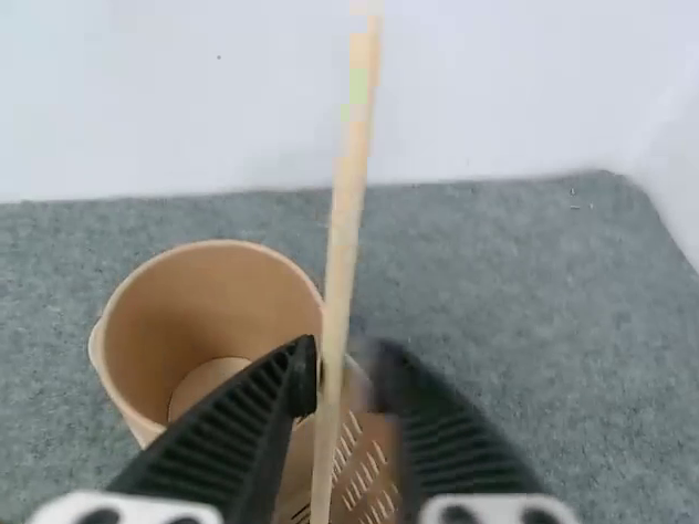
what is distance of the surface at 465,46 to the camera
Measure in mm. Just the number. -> 386
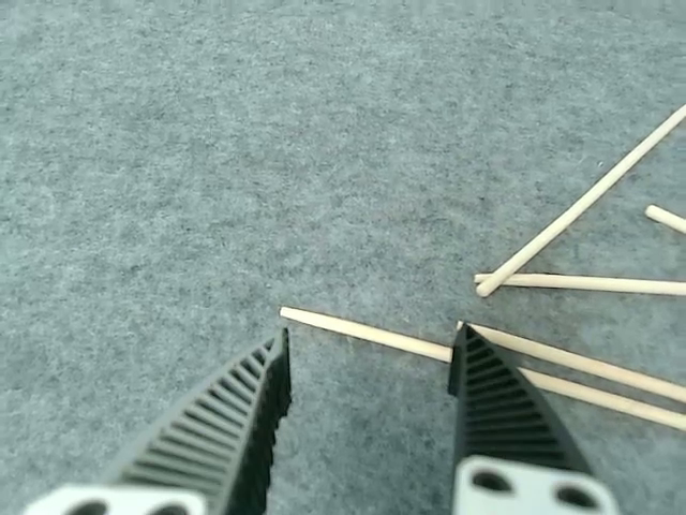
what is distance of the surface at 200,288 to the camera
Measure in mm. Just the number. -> 209
